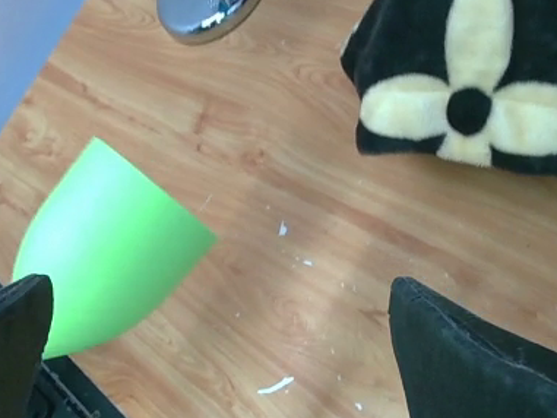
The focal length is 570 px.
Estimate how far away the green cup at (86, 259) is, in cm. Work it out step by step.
Physical size ≈ 7.4 cm
Opposite edges: (34, 217), (150, 312)
Apparent size = √((150 - 34)² + (312 - 217)²) = 150 px
Depth = focal length × physical size / apparent size = 570 × 7.4 / 150 = 28.1 cm
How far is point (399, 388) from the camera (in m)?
0.422
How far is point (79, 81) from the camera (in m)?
0.744
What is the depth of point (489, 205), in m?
0.435
